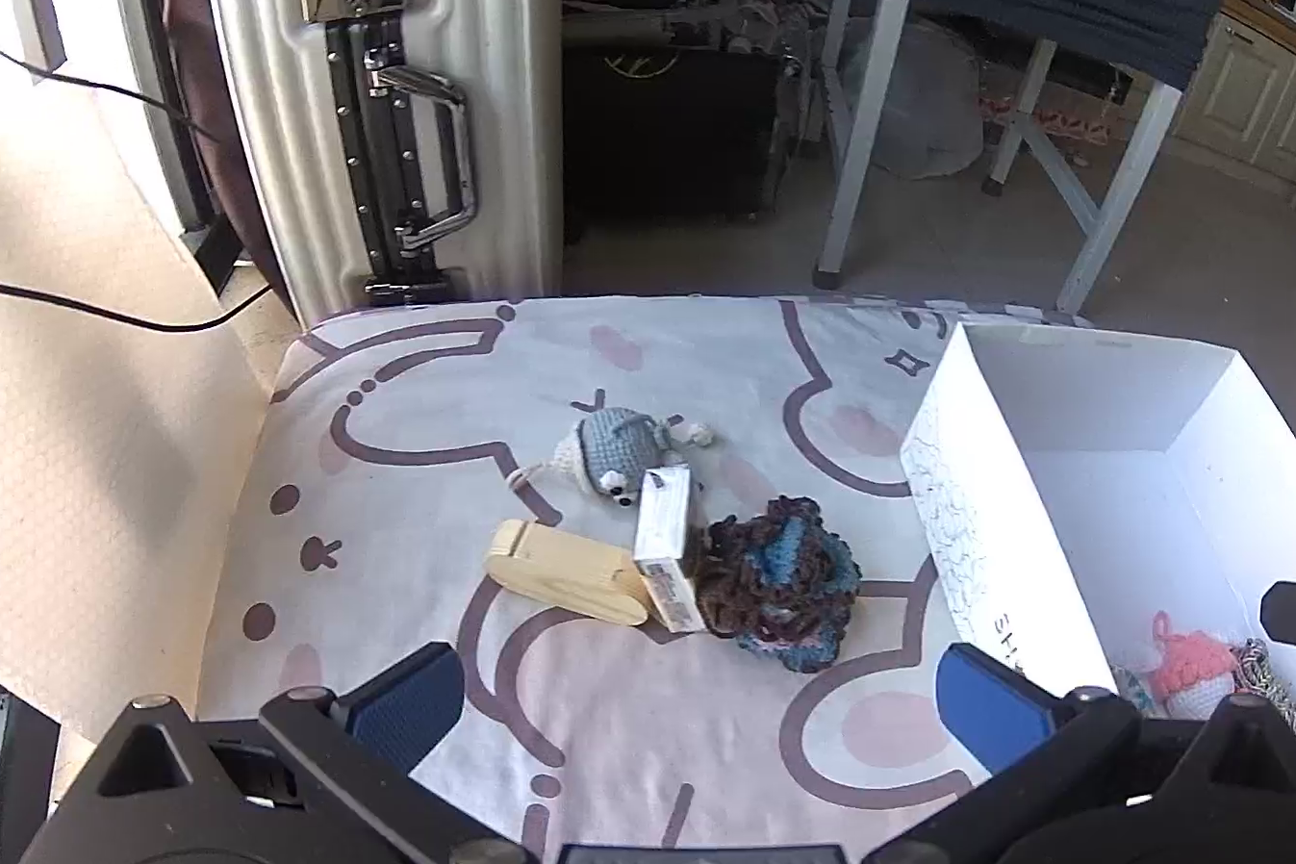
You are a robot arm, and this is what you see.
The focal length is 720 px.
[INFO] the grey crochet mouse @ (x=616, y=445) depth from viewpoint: 39.7 centimeters
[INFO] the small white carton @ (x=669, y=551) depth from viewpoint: 32.4 centimeters
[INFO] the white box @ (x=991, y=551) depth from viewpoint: 34.9 centimeters
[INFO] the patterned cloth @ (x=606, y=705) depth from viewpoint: 35.0 centimeters
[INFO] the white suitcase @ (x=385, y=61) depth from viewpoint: 37.2 centimeters
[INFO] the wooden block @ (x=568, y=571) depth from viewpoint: 35.2 centimeters
